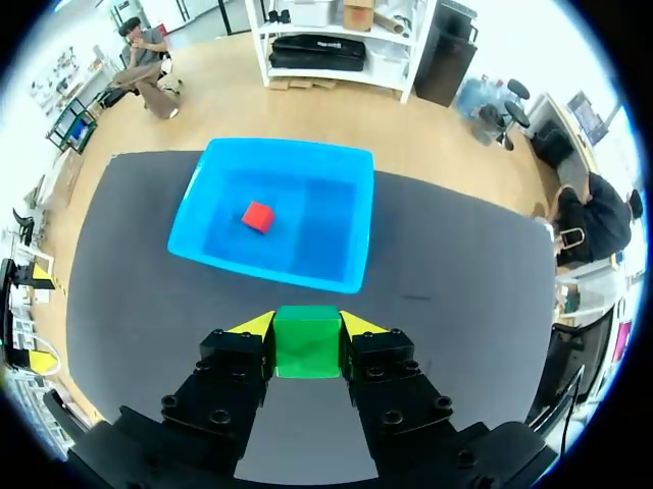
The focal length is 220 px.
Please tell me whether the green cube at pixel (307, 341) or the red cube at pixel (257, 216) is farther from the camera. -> red cube
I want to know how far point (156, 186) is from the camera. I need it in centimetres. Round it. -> 33
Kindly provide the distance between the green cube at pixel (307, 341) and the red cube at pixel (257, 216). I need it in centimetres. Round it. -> 20
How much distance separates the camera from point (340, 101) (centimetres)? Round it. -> 131
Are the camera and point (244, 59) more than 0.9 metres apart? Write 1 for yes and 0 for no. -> 1
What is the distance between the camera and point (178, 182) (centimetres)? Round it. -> 33
